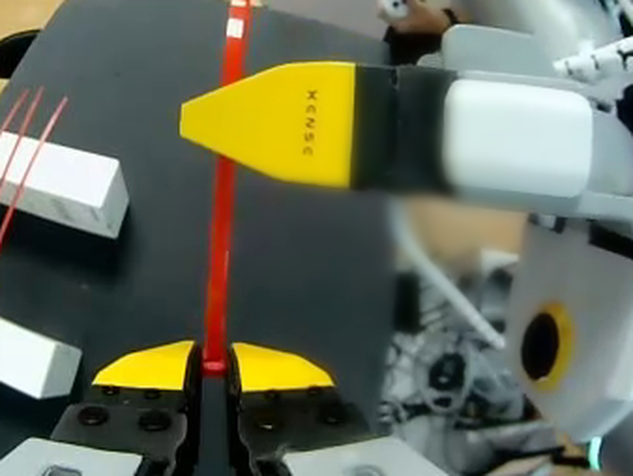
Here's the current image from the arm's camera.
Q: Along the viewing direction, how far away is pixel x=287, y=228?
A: Approximately 56.0 cm.
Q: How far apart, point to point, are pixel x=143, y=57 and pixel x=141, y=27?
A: Approximately 8.4 cm.
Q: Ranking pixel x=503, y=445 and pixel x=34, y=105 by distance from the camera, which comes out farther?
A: Pixel x=503, y=445.
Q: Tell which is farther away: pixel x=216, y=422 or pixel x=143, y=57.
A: Pixel x=143, y=57.
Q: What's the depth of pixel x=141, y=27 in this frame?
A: Approximately 60.2 cm.
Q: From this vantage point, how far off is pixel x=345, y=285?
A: Approximately 55.9 cm.
